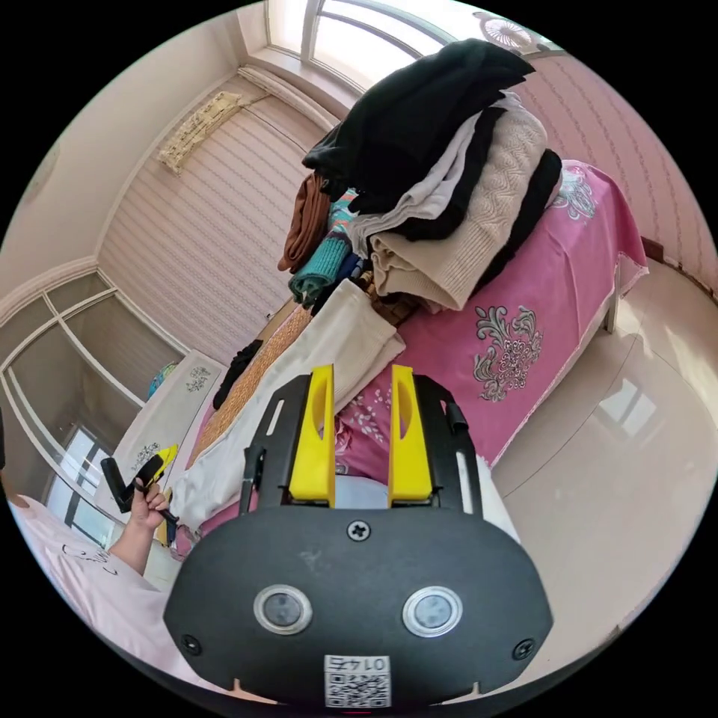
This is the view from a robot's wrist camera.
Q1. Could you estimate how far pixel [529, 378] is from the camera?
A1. 29.1 cm.

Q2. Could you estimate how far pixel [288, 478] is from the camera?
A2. 6.2 cm.

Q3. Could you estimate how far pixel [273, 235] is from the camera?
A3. 170.8 cm.

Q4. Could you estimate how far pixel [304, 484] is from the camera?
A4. 6.1 cm.

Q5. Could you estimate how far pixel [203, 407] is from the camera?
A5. 167.6 cm.

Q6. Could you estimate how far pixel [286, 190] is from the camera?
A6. 149.8 cm.

